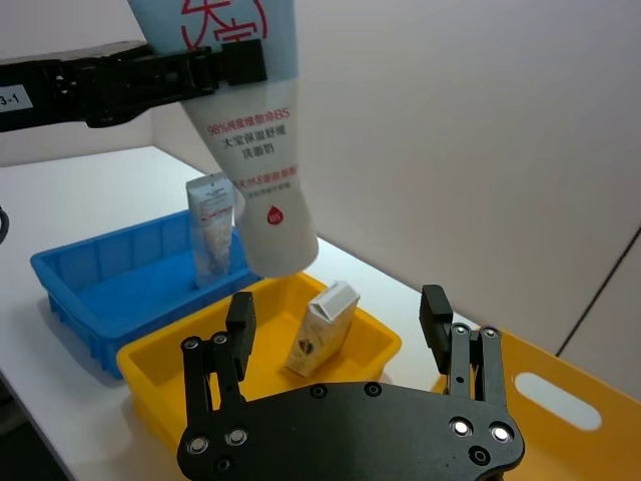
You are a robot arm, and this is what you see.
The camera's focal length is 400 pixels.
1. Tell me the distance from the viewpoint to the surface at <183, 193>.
About 78.7 centimetres from the camera.
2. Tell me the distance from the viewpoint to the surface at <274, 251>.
About 21.8 centimetres from the camera.
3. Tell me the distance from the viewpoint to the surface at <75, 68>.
About 14.0 centimetres from the camera.
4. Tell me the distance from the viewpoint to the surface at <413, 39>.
About 51.9 centimetres from the camera.
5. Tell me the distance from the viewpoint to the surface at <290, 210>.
About 20.7 centimetres from the camera.
